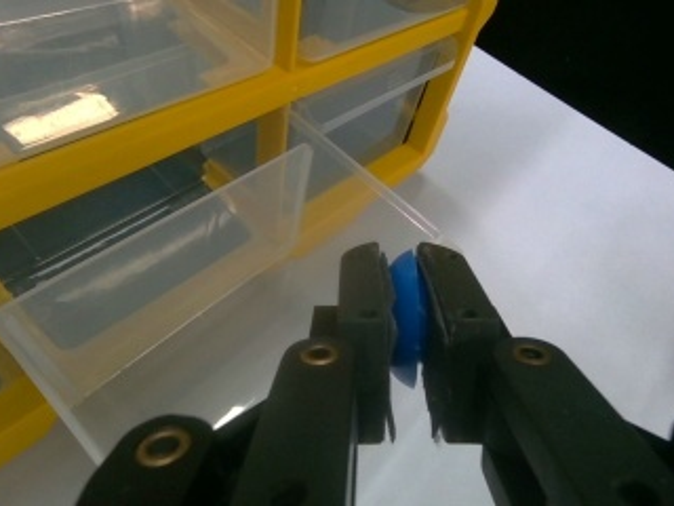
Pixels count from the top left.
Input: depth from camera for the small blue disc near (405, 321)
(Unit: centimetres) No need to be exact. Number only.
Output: 9
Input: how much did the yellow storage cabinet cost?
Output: i can't tell its price from the photo.
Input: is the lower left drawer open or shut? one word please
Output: open
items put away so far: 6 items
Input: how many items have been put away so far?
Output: 6 items have been put away so far.
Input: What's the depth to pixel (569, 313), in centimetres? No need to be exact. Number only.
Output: 28
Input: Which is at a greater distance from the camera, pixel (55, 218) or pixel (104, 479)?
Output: pixel (55, 218)
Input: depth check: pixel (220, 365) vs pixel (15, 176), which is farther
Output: pixel (220, 365)
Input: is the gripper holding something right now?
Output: yes, it is
